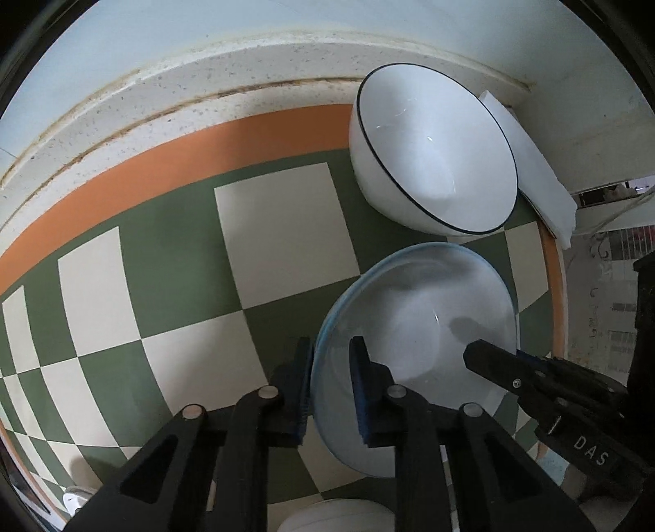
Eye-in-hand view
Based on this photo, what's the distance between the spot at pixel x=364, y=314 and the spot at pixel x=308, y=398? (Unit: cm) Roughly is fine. 7 centimetres
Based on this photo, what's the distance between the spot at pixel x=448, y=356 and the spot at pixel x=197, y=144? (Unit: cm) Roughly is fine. 22 centimetres
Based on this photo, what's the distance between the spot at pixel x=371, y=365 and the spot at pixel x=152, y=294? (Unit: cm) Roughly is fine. 14 centimetres
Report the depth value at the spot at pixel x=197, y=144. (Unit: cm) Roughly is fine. 14 centimetres
